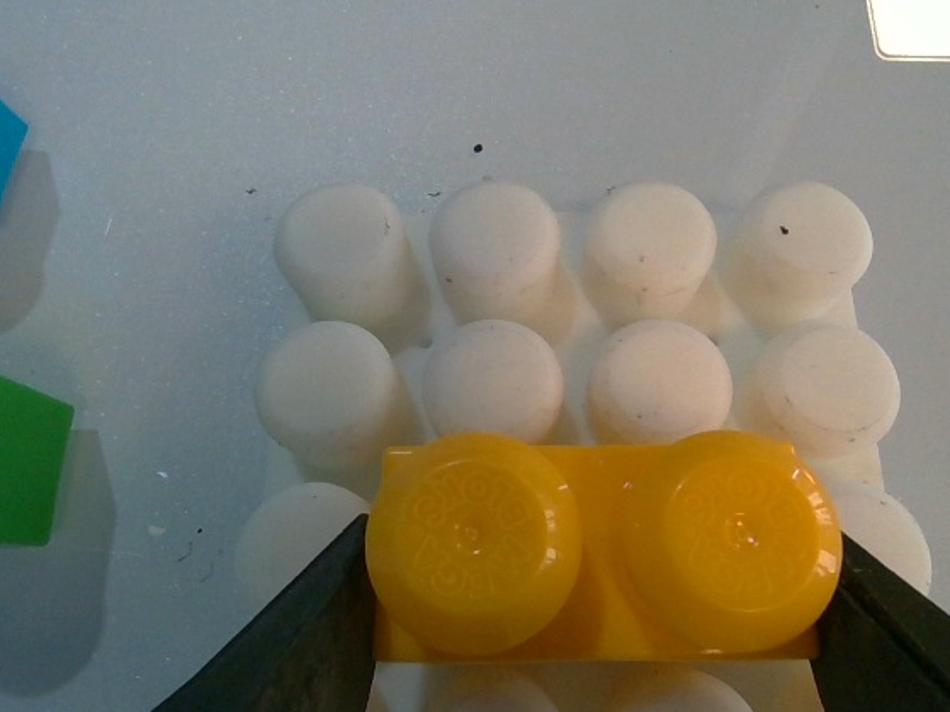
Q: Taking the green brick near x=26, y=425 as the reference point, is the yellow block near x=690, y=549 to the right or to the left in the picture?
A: right
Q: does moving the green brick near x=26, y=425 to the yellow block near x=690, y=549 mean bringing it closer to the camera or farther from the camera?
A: closer
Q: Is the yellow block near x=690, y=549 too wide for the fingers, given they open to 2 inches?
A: nope
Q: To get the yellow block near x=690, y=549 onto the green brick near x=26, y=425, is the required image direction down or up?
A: up
